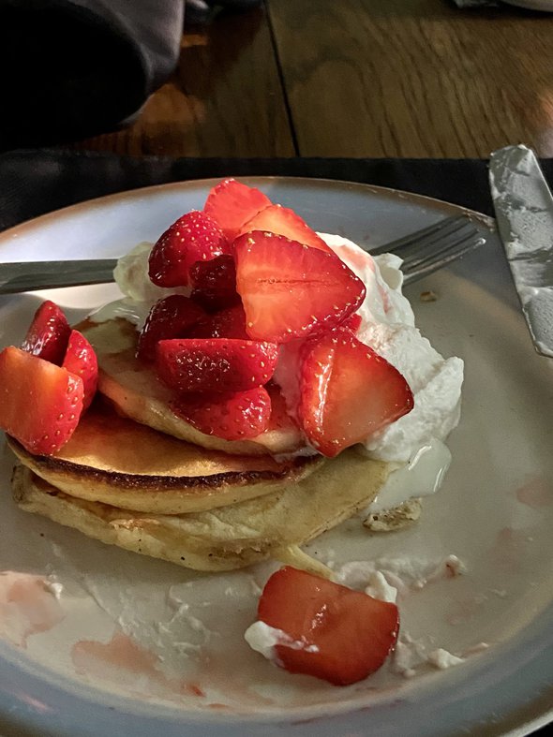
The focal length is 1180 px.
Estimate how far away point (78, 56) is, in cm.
51.1
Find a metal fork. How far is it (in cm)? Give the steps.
Location: (433, 246)
Opposite edges: (372, 255), (477, 230)
Apparent size = √((477 - 372)² + (255 - 230)²) = 108 px
Actual size ≈ 3.5 cm
Depth = focal length × actual size / apparent size = 1180 × 3.5 / 108 = 38.2 cm
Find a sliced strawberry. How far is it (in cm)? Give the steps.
Location: (327, 626)
Opposite edges: (261, 596), (387, 655)
Apparent size = √((387 - 261)² + (655 - 596)²) = 139 px
Actual size ≈ 3.4 cm
Depth = focal length × actual size / apparent size = 1180 × 3.4 / 139 = 28.9 cm
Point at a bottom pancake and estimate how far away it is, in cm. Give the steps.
Location: (224, 523)
Opposite edges: (19, 506), (373, 497)
Apparent size = √((373 - 19)² + (506 - 497)²) = 354 px
Actual size ≈ 9.3 cm
Depth = focal length × actual size / apparent size = 1180 × 9.3 / 354 = 31.0 cm
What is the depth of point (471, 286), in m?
0.38
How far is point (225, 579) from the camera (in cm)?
30.8
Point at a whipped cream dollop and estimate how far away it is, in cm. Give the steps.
Location: (373, 331)
Opposite edges: (120, 258), (460, 390)
Apparent size = √((460 - 120)² + (390 - 258)²) = 365 px
Actual size ≈ 10.4 cm
Depth = focal length × actual size / apparent size = 1180 × 10.4 / 365 = 33.6 cm
